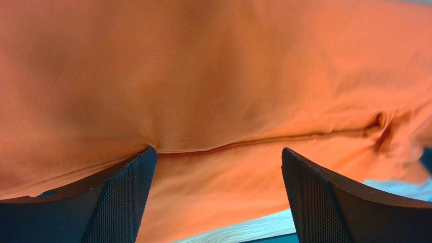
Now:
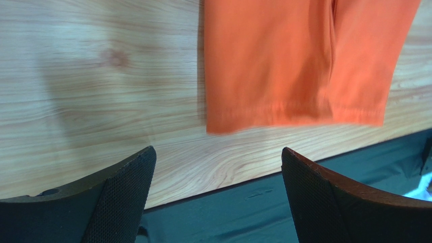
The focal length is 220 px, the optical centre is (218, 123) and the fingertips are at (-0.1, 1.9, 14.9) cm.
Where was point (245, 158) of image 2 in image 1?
[232, 233]
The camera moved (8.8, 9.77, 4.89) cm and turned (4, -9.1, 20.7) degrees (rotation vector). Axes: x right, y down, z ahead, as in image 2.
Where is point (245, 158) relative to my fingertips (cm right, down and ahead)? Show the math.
Match in image 1: (232, 233)
Lens distortion: small
Without the rotation = (232, 233) rotated by (-4, 9.1, -20.7) degrees = (313, 238)
Disparity in y = 238 - 158 = 80 px
Pixels from centre = 238 - 123 = 115 px
Depth = (focal length × move down - pixels from centre × move ahead) / disparity = (220 × 9.77 - 115 × 4.89) / 80 = (2149.4 - 562.35) / 80 = 1587.05 / 80 = 19.8 cm
Right of the camera = (x - centre x) × depth / focal length = (245 - 218) × 19.8 / 220 = 2.4 cm
Down from the camera = (y - centre y) × depth / focal length = (158 - 123) × 19.8 / 220 = 3.1 cm
From the fingertips = (right, down, depth) - fingertips = (2.4, 3.1, 19.8) - (-0.1, 1.9, 14.9) = (2.5, 1.2, 4.9) cm
Between the fingers? no
